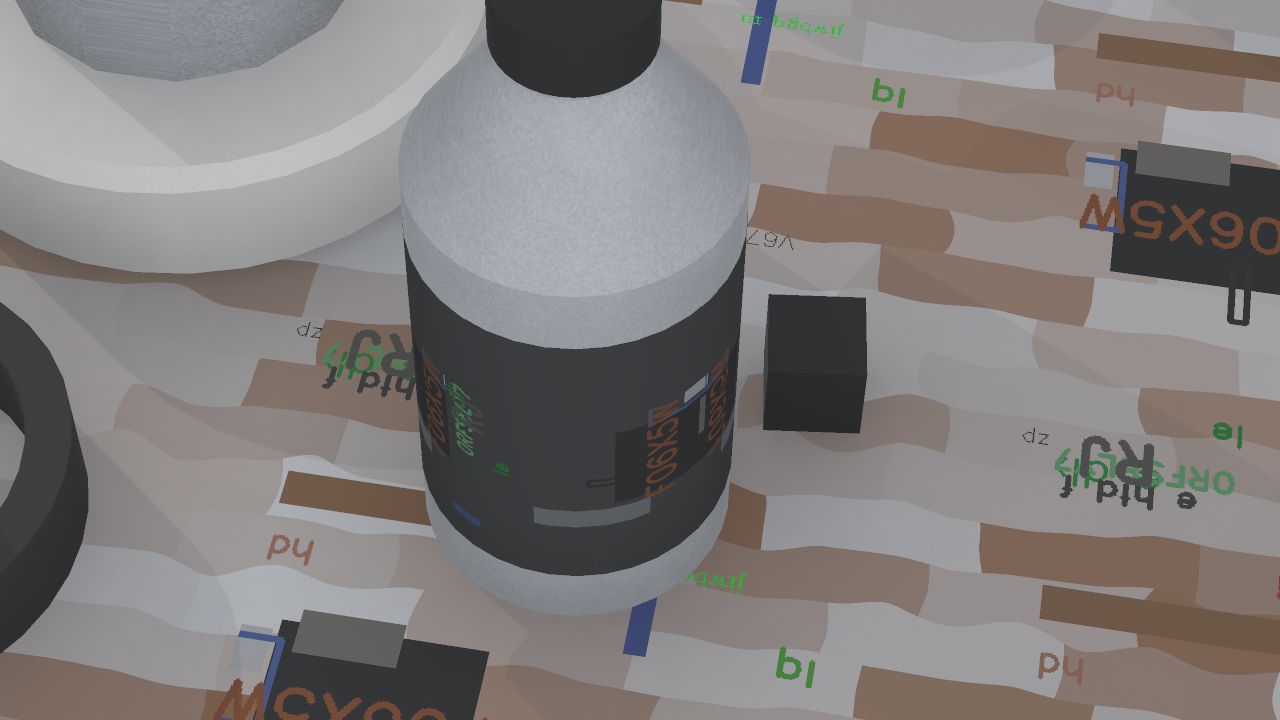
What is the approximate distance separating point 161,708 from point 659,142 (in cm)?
16.2

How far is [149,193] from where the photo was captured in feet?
1.96

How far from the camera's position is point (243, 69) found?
2.016ft

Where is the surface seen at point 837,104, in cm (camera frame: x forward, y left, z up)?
(65.8, -4.6, 6.0)

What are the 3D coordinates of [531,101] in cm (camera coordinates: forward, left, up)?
(47.8, 1.9, 4.4)

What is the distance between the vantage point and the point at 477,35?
0.63m

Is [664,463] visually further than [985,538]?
No

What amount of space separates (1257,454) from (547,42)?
0.697 feet

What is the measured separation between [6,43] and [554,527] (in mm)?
176

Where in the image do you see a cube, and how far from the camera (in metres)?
[815,363], 0.585 metres

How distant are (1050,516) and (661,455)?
9.9 cm

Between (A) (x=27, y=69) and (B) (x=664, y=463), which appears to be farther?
(A) (x=27, y=69)

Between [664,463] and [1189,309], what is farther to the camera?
[1189,309]

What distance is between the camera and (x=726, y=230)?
498 mm

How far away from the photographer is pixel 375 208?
2.054 feet

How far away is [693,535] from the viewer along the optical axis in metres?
0.57

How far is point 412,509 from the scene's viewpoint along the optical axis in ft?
1.93

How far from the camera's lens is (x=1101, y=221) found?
63.7cm
